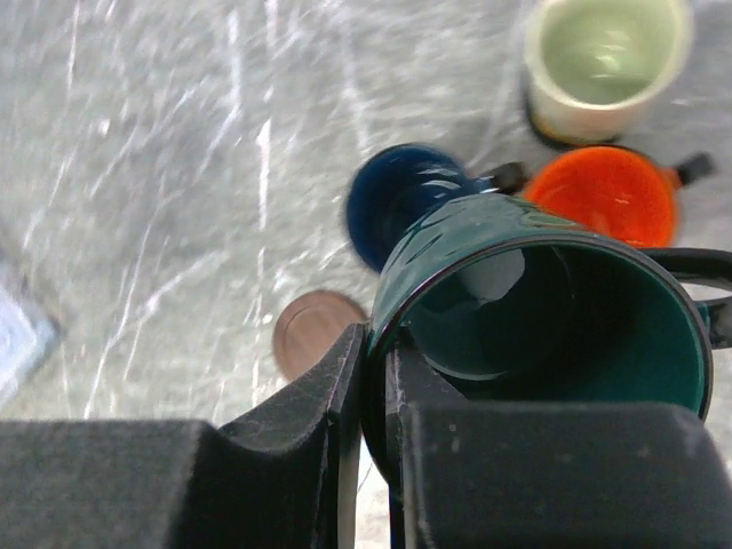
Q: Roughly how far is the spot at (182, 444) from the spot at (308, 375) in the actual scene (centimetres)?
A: 6.8 cm
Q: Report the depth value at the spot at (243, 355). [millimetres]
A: 453 mm
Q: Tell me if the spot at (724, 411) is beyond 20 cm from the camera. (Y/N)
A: Y
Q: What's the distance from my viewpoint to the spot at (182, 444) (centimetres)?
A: 3.4 cm
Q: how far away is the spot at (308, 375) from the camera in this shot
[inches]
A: 4.0 in
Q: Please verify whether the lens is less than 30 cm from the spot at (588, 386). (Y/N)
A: Y
